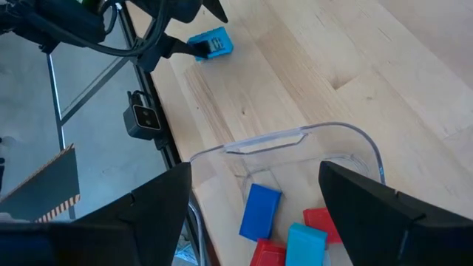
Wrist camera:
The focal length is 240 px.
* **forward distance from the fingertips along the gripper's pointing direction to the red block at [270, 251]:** 9.4 cm
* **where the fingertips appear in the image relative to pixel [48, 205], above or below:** above
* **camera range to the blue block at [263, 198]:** 28.0 cm
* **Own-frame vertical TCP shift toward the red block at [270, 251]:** down
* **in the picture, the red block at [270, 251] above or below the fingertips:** below
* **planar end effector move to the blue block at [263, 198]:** right 2.1 cm, down 11.6 cm
